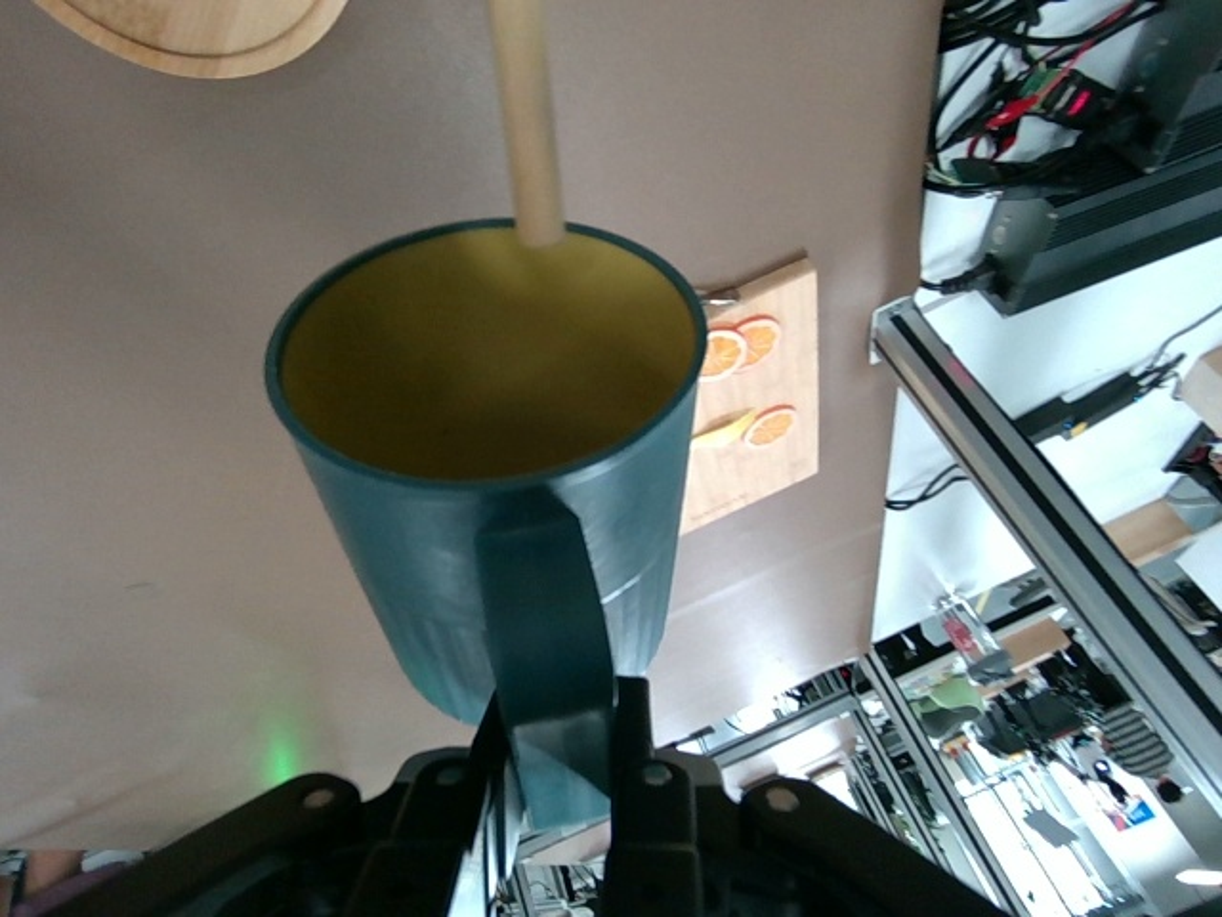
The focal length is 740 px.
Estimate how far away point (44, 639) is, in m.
0.60
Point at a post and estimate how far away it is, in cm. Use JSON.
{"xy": [526, 115], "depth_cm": 38.0}
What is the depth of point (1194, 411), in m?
1.08
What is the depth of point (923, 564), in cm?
134.6
